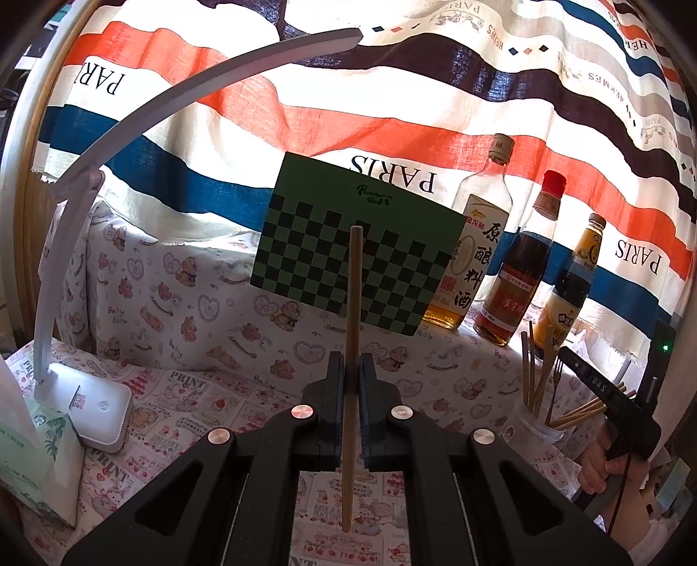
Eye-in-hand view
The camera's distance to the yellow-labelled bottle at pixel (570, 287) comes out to 288 millimetres.
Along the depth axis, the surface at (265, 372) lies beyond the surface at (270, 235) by 76 millimetres.
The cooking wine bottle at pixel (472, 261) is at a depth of 285 millimetres.
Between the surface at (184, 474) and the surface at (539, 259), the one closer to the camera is the surface at (184, 474).
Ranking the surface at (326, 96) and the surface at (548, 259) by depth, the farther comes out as the surface at (548, 259).
